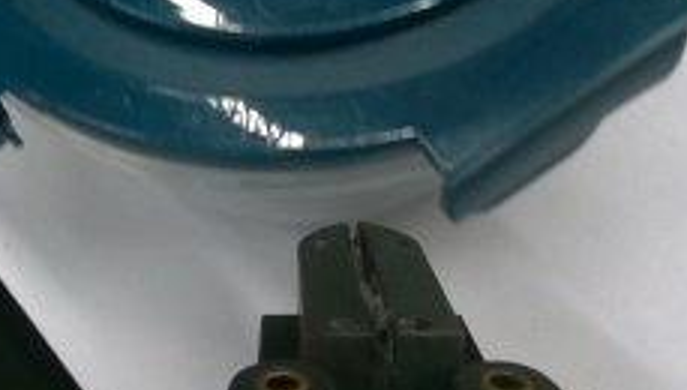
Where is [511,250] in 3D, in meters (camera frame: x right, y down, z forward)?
(0.041, 0.014, 0.164)

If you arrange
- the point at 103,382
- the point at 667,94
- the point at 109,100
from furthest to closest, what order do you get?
the point at 667,94 > the point at 103,382 > the point at 109,100

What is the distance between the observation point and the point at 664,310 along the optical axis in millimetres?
158

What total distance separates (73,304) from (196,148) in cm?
8.0

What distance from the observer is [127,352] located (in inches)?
6.09

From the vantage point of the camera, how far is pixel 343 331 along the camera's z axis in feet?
0.252

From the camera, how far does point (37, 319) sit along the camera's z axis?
15.7cm

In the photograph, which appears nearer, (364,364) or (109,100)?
(364,364)

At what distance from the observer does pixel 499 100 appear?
10.8 centimetres

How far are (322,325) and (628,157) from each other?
12.4cm

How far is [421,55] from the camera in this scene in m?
0.112

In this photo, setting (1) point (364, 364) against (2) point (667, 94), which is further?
(2) point (667, 94)

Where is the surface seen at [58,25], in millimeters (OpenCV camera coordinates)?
(-49, -29, 111)

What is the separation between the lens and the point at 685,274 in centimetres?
16.2

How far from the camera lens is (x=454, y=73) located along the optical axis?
110mm

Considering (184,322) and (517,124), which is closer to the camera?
(517,124)

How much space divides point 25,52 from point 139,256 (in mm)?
68

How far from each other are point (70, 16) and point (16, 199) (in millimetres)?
76

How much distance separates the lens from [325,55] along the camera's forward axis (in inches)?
4.38

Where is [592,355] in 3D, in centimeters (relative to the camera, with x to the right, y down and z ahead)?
(5.8, 3.8, 15.4)

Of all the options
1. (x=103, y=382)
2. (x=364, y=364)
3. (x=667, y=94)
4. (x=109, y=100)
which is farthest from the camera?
(x=667, y=94)

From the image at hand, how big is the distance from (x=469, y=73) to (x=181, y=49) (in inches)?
1.89
